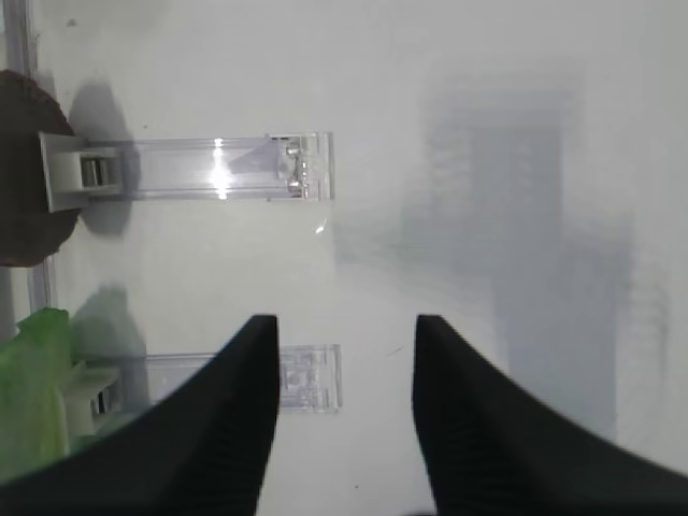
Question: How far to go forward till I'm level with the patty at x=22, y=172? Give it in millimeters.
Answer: Approx. 131 mm.

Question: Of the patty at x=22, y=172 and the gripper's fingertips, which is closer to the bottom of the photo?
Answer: The gripper's fingertips.

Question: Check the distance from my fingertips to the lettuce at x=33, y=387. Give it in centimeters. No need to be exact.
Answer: Approx. 20 cm.

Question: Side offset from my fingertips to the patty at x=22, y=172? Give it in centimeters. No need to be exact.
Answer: 15 cm left.

